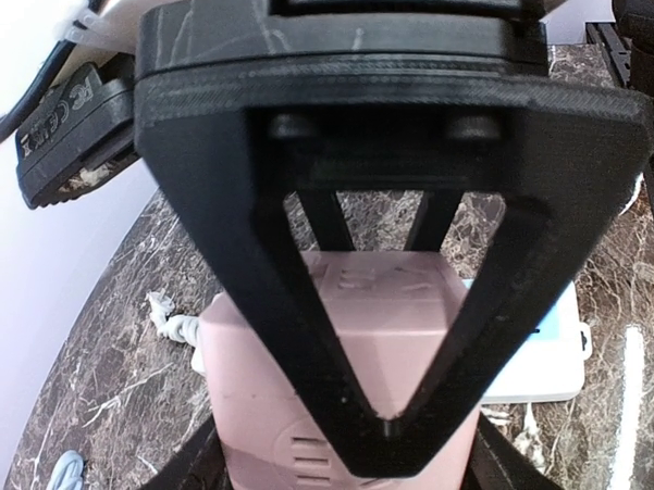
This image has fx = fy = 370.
shift to point the fingers at the plug near (381, 327): Right: 1 centimeter, then up: 4 centimeters
depth reading for the plug near (381, 327): 7 centimeters
